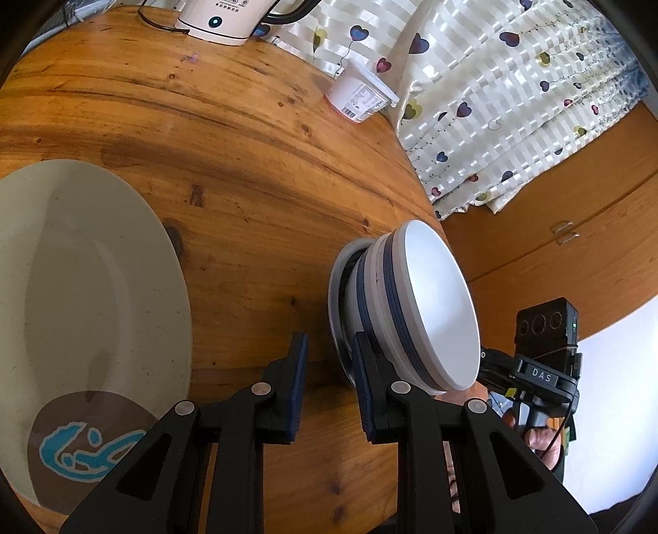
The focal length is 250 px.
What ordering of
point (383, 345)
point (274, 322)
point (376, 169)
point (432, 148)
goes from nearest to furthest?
point (383, 345)
point (274, 322)
point (376, 169)
point (432, 148)

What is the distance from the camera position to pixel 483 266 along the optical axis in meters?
0.920

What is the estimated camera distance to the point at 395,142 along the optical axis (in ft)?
1.725

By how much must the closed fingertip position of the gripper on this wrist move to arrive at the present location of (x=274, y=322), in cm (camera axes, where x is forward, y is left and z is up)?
(2.1, 3.2, 0.6)

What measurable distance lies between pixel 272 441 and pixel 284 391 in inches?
0.75

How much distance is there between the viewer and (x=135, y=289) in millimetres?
78

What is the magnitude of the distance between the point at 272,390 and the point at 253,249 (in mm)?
104

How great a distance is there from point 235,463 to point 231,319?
0.094 m

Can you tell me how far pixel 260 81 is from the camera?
0.847ft

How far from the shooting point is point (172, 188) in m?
0.134

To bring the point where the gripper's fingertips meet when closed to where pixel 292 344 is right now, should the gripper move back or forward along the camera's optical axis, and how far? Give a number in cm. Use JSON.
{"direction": "back", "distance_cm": 2.2}

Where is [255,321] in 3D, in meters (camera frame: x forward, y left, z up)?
(0.143, 0.042, -0.027)

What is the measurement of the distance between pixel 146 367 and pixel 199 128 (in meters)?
0.187

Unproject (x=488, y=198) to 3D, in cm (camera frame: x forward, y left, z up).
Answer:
(86.0, -67.2, 31.9)

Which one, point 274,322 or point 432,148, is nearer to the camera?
point 274,322

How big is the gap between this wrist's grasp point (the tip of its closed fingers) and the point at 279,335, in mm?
35

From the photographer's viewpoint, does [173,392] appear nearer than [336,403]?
Yes

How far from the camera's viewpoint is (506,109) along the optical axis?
58.1 centimetres

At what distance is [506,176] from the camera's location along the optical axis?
750mm

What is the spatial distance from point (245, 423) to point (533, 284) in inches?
42.00

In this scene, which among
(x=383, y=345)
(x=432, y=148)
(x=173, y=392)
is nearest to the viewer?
(x=173, y=392)

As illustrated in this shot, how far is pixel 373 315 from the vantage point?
0.119 meters

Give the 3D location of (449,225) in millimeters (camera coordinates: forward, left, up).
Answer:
(1041, -559, 226)

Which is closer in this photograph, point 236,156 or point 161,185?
point 161,185

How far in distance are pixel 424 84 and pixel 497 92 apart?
1.261ft

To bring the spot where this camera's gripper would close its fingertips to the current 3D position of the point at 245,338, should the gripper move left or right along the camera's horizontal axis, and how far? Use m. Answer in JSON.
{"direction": "left", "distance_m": 0.046}

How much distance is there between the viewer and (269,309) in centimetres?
15.2
